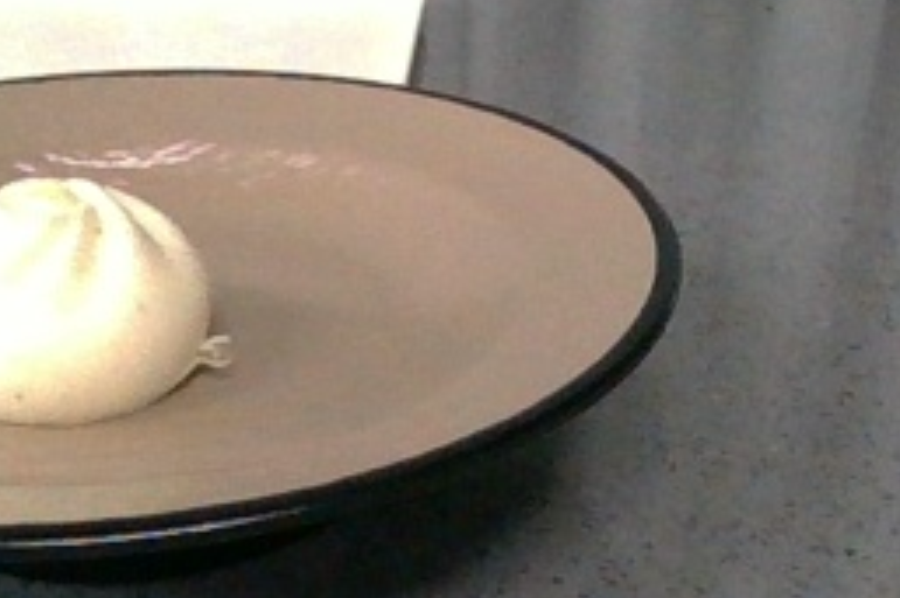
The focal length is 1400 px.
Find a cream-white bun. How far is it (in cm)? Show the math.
Position in the image: (61, 302)
Endpoints: (25, 179), (81, 421)
Size in pixels = √((81 − 25)² + (421 − 179)²) = 248 px
Actual size ≈ 4.7 cm
Distance = focal length × actual size / size in pixels = 1400 × 4.7 / 248 = 26.5 cm
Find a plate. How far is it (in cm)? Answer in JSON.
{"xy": [442, 274], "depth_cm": 31.3}
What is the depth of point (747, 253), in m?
0.405
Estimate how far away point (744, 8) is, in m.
0.678
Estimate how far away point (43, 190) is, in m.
0.261
